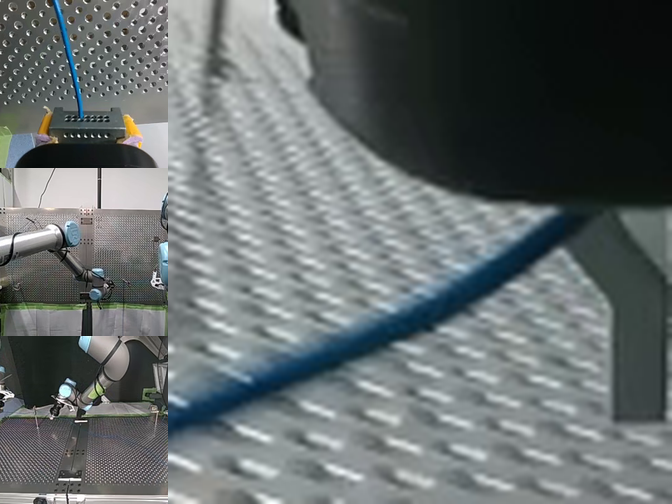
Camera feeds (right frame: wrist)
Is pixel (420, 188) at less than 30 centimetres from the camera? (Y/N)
N
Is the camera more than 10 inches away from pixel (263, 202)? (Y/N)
Y
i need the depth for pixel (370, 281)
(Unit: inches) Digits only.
15.3
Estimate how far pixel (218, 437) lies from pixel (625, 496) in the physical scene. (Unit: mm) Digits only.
78
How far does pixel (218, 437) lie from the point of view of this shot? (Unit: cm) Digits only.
27.6
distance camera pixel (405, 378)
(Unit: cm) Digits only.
32.2
